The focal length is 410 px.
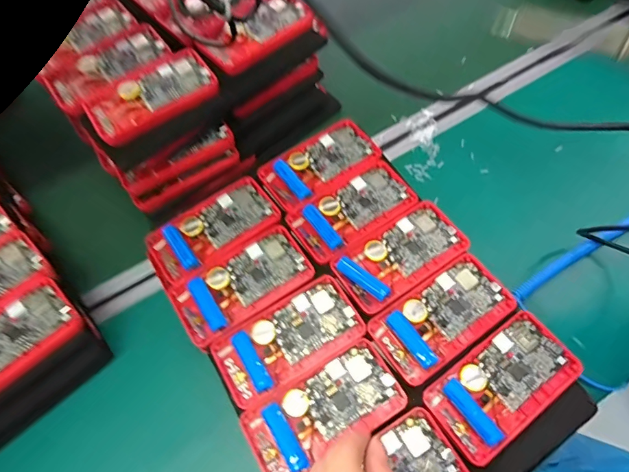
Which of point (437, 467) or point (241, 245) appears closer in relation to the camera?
point (437, 467)

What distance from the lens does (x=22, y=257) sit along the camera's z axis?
37.6 cm

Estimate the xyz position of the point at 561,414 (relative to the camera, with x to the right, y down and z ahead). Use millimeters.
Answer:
(197, 143, 326)

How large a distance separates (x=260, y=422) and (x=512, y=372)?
204 millimetres

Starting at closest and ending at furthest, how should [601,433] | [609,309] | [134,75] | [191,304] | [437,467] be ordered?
[437,467] < [191,304] < [134,75] < [609,309] < [601,433]

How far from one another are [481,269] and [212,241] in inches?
9.75

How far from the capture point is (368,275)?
35.5 centimetres

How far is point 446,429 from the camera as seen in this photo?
30.7 cm

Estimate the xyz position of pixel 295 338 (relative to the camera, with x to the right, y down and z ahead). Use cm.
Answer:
(-1.6, 8.7, 34.5)

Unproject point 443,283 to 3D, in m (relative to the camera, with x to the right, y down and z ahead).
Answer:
(0.114, 0.042, 0.363)

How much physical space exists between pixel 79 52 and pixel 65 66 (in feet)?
0.068

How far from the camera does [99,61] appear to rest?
417 mm

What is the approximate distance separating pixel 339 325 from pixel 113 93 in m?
0.308

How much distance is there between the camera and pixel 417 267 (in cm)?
37.0

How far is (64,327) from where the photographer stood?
338mm

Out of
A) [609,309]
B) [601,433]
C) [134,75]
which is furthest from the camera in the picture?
[601,433]

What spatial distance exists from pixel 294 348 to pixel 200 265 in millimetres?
114

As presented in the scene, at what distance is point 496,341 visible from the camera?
338mm

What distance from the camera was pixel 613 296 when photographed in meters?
0.476

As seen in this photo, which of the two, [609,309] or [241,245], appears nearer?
[241,245]

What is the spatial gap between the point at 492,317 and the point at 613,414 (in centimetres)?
110.7

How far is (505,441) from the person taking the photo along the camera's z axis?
0.995 feet

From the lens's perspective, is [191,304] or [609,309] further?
[609,309]
